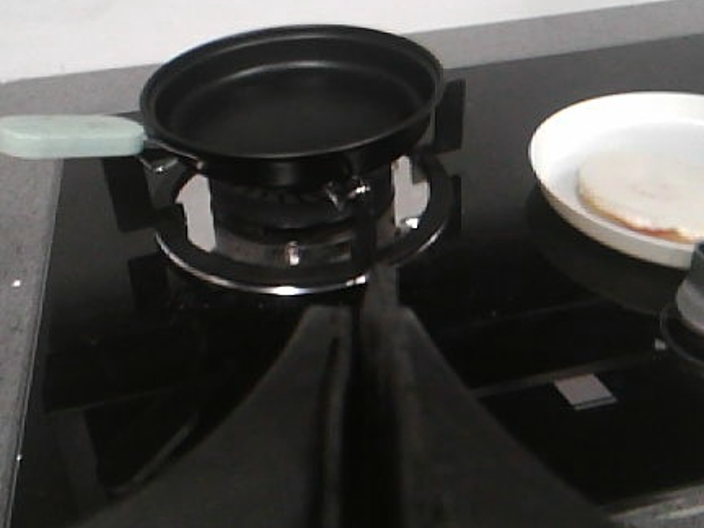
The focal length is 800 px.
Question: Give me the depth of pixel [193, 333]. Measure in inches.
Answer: 15.8 in.

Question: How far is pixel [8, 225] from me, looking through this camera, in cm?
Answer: 49.2 cm.

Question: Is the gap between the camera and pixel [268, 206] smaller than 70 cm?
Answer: Yes.

